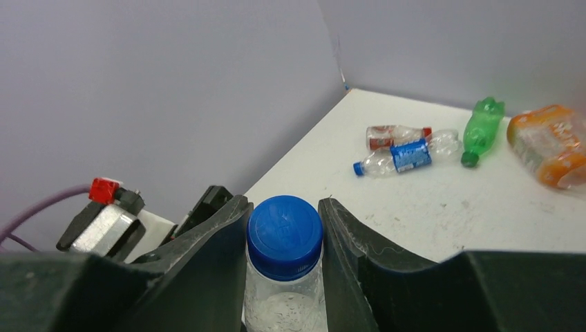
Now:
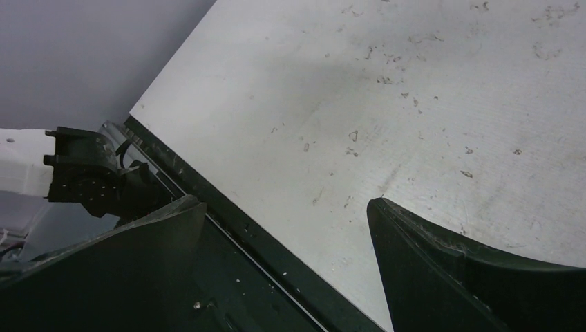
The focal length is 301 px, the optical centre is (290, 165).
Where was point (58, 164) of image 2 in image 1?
moved
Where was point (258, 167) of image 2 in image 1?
out of view
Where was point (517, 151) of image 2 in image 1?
out of view
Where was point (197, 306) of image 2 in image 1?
out of view
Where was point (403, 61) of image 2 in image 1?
hidden
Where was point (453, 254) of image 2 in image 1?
on the gripper
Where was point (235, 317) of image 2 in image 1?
out of view
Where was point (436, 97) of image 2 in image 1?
hidden
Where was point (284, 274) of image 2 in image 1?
out of view
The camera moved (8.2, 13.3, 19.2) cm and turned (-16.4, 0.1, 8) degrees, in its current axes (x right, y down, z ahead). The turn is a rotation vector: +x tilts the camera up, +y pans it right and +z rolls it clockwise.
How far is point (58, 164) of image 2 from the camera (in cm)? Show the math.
In image 1: it moved, so can't triangulate
Depth ~ 31.7 cm
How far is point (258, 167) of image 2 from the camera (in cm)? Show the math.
In image 1: out of view, so can't triangulate
Depth ~ 39.2 cm
